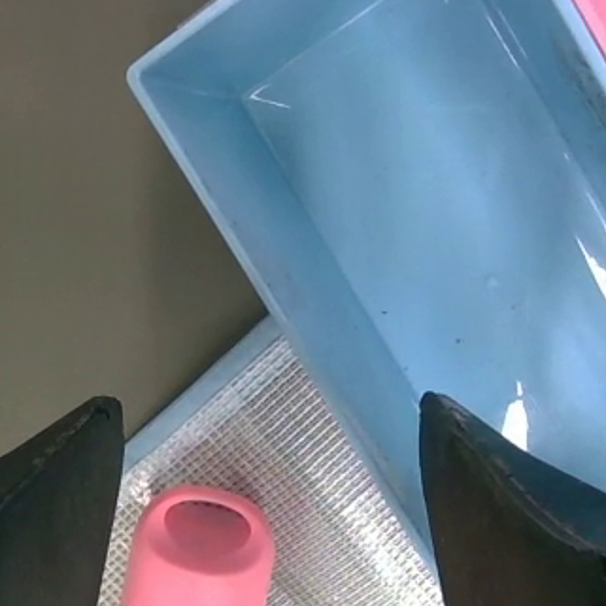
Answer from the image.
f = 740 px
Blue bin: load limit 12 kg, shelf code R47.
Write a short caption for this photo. Blue bin beside a pink object
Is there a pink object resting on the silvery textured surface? Yes, there is.
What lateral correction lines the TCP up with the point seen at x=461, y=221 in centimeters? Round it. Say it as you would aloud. Right five centimetres.
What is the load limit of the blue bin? 12 kg
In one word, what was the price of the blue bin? Unknown
